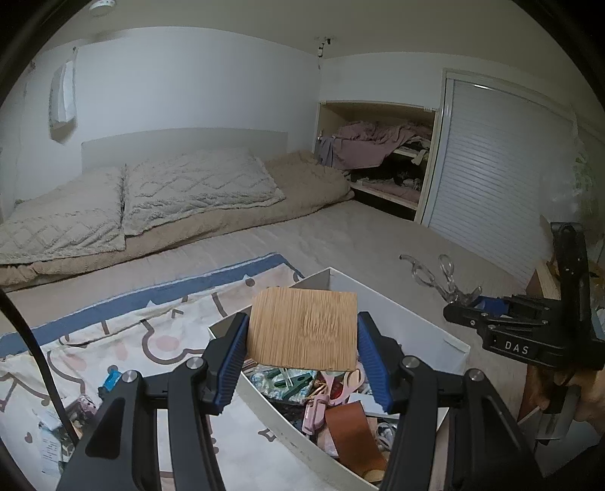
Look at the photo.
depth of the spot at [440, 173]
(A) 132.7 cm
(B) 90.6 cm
B
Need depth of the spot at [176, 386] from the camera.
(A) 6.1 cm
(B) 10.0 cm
A
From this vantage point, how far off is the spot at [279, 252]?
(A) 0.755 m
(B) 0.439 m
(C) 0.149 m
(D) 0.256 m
A
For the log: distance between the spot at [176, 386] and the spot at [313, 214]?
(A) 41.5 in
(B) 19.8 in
A
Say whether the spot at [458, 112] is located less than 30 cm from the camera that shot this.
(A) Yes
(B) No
B
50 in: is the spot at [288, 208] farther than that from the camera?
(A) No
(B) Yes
A
